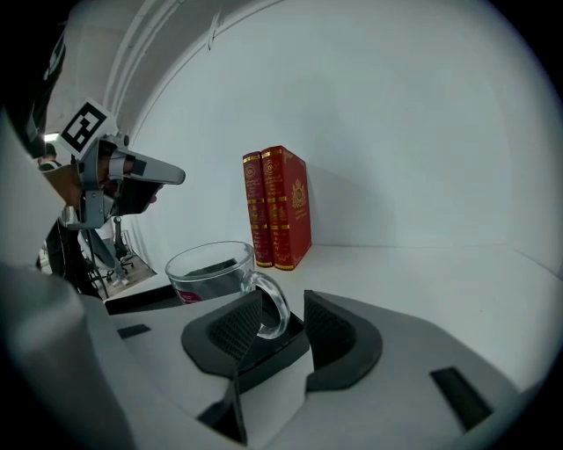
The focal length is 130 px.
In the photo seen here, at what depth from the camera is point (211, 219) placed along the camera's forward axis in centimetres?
62.8

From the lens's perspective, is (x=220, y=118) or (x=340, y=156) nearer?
(x=340, y=156)

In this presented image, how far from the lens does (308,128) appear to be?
354 mm

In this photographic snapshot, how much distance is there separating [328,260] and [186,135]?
942mm

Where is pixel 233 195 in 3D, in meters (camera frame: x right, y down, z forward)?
(-0.202, -0.129, 0.532)

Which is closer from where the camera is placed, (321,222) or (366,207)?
(366,207)

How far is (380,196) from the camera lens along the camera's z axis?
1.063 feet

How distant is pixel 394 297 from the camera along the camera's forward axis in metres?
0.17

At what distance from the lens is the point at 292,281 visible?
26.4cm

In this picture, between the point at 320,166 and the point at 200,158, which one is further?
the point at 200,158

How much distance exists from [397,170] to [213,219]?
75.6cm

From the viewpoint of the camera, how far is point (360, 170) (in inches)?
13.02

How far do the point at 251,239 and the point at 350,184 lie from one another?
16.50 inches

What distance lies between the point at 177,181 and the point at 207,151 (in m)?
0.53

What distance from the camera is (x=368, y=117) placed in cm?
27.6

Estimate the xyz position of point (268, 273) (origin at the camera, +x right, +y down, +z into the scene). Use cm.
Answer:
(-3.0, 11.2, 30.1)

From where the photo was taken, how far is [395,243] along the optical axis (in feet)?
1.09

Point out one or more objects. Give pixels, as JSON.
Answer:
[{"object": "handle", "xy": [276, 302]}]
